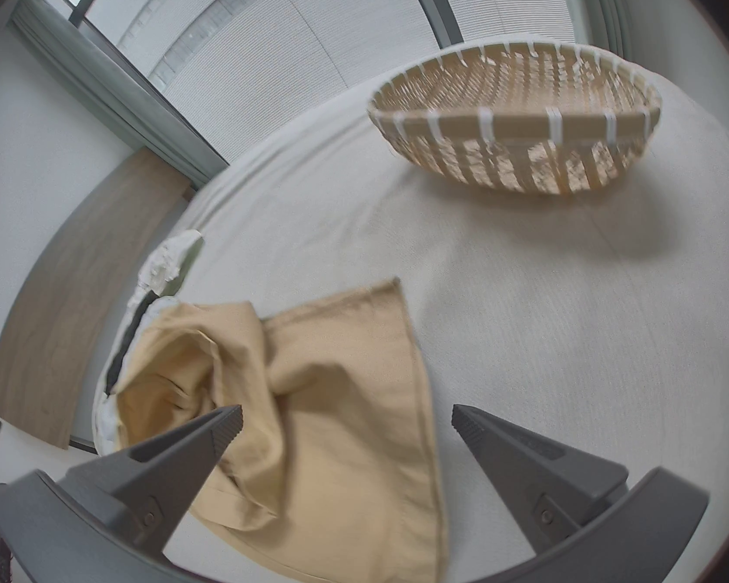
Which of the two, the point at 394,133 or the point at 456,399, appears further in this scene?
the point at 394,133

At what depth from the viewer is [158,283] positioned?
458 millimetres

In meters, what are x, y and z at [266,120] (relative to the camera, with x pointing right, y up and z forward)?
(-0.504, 0.916, 0.959)

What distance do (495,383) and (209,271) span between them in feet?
1.523

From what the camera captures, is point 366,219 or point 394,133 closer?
point 394,133

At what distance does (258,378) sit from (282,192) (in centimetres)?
34.8

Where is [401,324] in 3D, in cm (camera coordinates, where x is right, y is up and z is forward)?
(2.5, -2.2, 14.8)

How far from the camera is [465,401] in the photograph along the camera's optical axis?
0.110 metres

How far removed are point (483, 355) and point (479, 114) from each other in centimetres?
13.2

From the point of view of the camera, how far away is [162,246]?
485 mm

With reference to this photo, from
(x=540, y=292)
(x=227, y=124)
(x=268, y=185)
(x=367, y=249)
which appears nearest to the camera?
(x=540, y=292)

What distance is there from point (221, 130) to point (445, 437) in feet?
5.048

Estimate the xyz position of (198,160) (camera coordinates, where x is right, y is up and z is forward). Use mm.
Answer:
(-929, 756, 969)

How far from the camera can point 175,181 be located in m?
0.970

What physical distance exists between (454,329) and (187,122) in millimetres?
1602

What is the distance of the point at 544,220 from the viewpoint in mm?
133

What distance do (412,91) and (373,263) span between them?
0.779 ft

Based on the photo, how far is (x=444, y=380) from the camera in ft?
0.396

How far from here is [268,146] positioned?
73.0 centimetres

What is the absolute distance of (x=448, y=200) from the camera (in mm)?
183

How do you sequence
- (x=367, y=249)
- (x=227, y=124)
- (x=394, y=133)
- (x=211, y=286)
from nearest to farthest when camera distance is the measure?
1. (x=394, y=133)
2. (x=367, y=249)
3. (x=211, y=286)
4. (x=227, y=124)

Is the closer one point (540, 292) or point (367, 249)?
point (540, 292)

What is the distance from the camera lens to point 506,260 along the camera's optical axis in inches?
5.31
